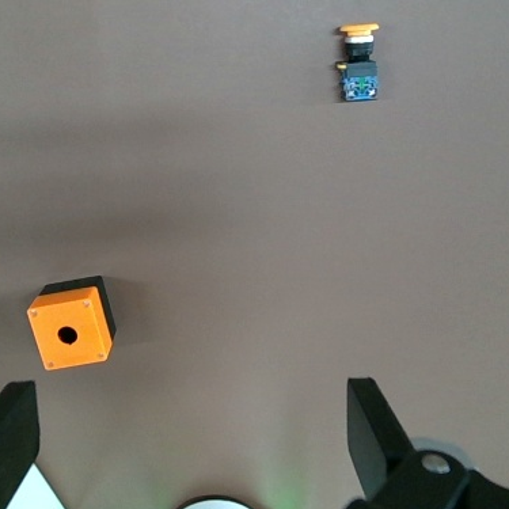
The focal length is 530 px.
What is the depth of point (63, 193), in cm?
59.5
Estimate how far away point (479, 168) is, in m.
0.591
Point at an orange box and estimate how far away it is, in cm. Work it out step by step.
Location: (71, 318)
Edge pixels: (65, 283), (78, 364)
Apparent size = √((78 − 65)² + (364 − 283)²) = 82 px
True size ≈ 9.4 cm
Distance from the camera = focal length × true size ÷ apparent size = 530 × 9.4 ÷ 82 = 60.8 cm
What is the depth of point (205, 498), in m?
0.714
